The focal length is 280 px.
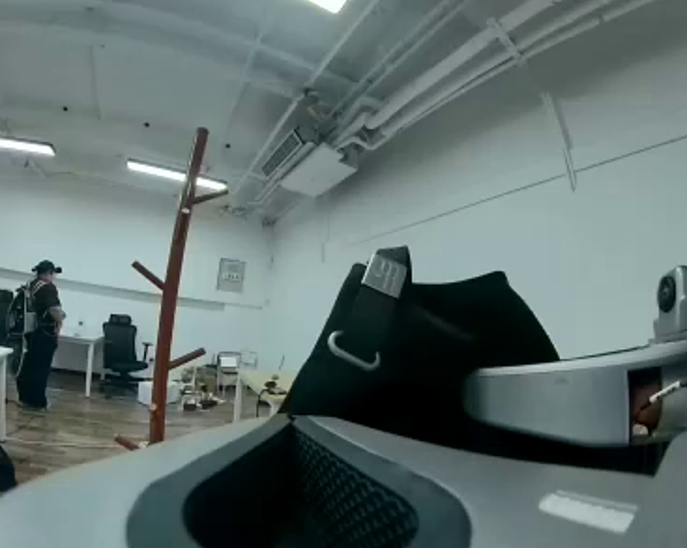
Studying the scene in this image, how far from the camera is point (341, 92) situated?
247.5 cm

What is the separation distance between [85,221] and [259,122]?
9.765ft

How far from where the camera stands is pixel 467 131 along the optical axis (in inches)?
83.57

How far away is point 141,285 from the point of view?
11.774 feet

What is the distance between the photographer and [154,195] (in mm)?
3757

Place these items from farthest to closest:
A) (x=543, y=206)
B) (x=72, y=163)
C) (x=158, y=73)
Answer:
(x=72, y=163) > (x=158, y=73) > (x=543, y=206)

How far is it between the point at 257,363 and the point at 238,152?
11.192 ft

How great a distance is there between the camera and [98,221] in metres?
3.201

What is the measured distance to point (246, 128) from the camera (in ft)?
9.975

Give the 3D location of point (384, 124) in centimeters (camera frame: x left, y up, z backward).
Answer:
(-35.4, 118.9, -213.7)

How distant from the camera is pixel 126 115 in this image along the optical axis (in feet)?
8.113

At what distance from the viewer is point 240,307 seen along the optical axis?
4.631 meters

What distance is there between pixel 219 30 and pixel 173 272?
2.310 meters

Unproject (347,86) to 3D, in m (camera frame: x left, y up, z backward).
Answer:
(-0.086, 1.752, -2.405)

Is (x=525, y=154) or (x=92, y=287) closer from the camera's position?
(x=525, y=154)

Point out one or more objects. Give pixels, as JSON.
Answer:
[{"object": "coat rack", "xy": [178, 294]}]

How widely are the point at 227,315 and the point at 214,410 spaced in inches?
68.26

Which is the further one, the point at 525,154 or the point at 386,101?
the point at 386,101
